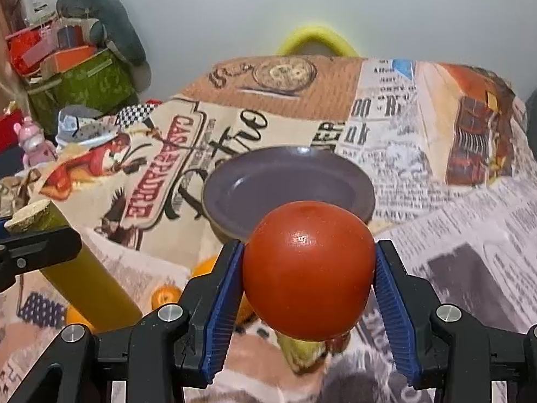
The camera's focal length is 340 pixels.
Please compare the stalk at (91,284) and the red tomato at (309,270) and say which is nearer to the camera.
red tomato
Is the width of the red tomato at (309,270) above 0.019 m?
yes
The red tomato at (309,270) from the stalk at (91,284), distance? I need it in m.
0.140
